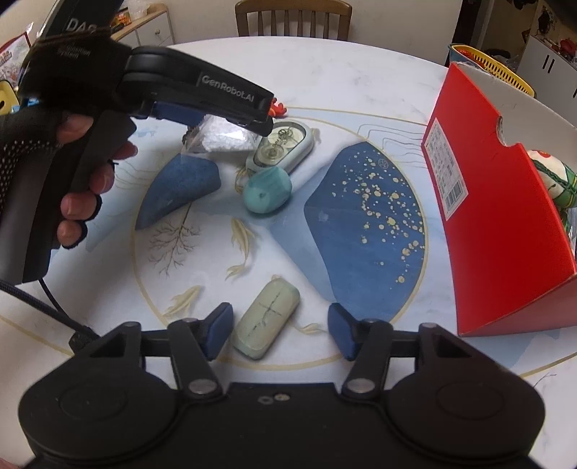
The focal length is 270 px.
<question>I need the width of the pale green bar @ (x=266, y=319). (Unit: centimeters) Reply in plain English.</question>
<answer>A grasp on the pale green bar @ (x=266, y=319) requires a jaw opening of about 2.5 cm.</answer>
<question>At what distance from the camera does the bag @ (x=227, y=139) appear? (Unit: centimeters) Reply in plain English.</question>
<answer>From the lens, the bag @ (x=227, y=139) is about 22.3 cm away.</answer>
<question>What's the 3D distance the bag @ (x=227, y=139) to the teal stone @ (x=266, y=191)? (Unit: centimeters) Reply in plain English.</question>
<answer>A string stretched from the bag @ (x=227, y=139) to the teal stone @ (x=266, y=191) would measure 7.3 cm.</answer>
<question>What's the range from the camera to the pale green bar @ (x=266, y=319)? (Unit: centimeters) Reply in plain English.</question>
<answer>The pale green bar @ (x=266, y=319) sits 15.5 cm from the camera.</answer>
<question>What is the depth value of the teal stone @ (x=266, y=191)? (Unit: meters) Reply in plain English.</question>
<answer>Seen from the camera, the teal stone @ (x=266, y=191) lies at a depth of 0.194 m.</answer>
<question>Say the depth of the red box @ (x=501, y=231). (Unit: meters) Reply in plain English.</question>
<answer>The red box @ (x=501, y=231) is at a depth of 0.124 m.</answer>
